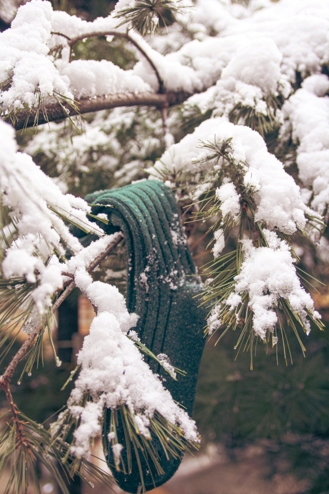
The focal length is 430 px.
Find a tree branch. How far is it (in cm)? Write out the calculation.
Pixel: (95, 106)
Opposite edges: (15, 117), (190, 94)
Size in the image = √((190 - 15)² + (117 - 94)²) = 177 px
Actual size ≈ 23.9 cm
Distance = focal length · actual size / size in the image = 430 · 23.9 / 177 = 58.1 cm
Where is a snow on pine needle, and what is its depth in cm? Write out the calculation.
Pixel: (254, 226)
Opposite edges: (217, 117), (284, 348)
Size in the image = √((284 - 217)² + (348 - 117)²) = 241 px
Actual size ≈ 26.0 cm
Distance = focal length · actual size / size in the image = 430 · 26.0 / 241 = 46.4 cm
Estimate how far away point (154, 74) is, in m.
0.710
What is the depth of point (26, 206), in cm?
35.3
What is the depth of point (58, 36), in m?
0.561
